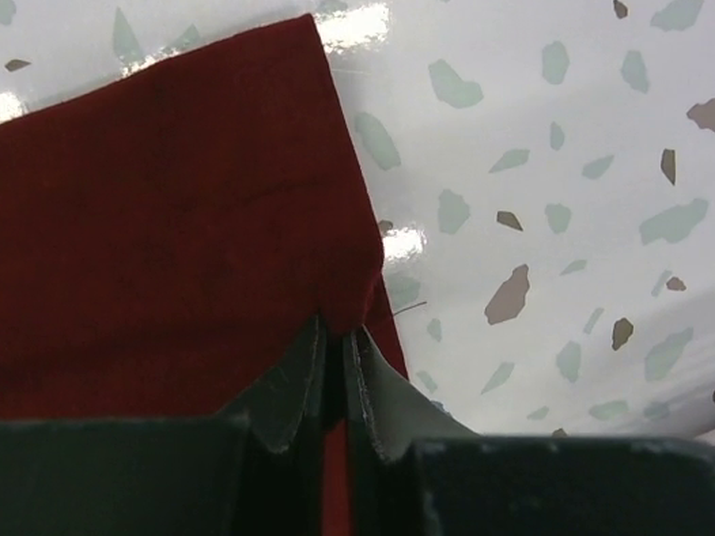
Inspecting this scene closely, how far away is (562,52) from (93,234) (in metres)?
0.145

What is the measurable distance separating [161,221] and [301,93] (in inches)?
2.05

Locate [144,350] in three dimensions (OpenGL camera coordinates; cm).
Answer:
(-6.3, -2.4, -15.5)

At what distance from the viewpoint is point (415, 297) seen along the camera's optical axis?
0.176 m

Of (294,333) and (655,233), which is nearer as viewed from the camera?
(294,333)

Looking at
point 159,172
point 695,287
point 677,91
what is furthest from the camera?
point 695,287

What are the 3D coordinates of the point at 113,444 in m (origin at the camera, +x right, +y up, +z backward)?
(-0.015, -0.011, -0.033)

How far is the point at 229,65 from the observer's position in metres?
0.139

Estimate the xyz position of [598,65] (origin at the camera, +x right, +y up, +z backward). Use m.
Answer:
(0.073, 0.061, -0.163)

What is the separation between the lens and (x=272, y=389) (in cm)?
9.3

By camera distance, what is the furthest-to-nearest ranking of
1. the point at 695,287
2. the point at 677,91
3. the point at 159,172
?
the point at 695,287
the point at 677,91
the point at 159,172

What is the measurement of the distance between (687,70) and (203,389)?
0.181 meters

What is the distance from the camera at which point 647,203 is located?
182 mm

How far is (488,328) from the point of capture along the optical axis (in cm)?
18.5

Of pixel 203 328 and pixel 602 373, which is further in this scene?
pixel 602 373

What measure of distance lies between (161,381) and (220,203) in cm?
5.7

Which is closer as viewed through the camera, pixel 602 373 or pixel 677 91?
pixel 677 91

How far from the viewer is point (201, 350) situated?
6.24 inches

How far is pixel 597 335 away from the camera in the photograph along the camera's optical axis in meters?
0.196

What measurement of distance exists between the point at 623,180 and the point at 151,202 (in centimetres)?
14.8

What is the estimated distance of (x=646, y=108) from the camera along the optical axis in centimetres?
17.1

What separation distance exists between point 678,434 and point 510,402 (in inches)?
3.17

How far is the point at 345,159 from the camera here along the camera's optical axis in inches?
5.99
